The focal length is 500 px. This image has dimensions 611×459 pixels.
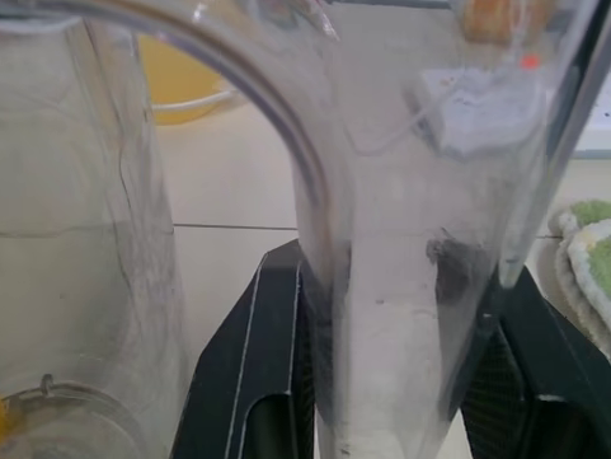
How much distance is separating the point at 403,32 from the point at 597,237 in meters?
0.191

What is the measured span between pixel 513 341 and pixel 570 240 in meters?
0.214

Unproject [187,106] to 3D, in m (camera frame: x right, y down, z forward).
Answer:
(-0.080, -0.083, 0.334)

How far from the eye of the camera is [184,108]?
1.090ft

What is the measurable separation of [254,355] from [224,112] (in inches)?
11.71

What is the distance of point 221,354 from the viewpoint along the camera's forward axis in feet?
0.209

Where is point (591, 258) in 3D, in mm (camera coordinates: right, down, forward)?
(138, 14, 243)

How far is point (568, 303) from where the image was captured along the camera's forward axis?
23.5 cm

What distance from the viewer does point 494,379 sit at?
66 millimetres

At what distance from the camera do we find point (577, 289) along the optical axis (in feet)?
0.764

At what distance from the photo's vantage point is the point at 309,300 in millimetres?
71

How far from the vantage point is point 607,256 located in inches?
9.71

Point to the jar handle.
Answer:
[384,331]

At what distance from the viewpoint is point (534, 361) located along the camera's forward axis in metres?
0.062

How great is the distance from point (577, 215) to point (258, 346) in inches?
10.42
